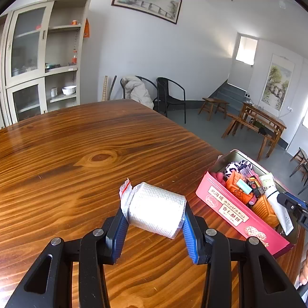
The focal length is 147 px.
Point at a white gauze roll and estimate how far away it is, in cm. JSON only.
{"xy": [156, 212], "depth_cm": 9.5}
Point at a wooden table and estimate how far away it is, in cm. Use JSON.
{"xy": [58, 166], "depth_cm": 27.8}
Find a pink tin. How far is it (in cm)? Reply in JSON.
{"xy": [235, 213], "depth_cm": 22.0}
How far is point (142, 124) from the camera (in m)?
0.49
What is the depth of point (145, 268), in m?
0.16
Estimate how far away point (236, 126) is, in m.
2.49
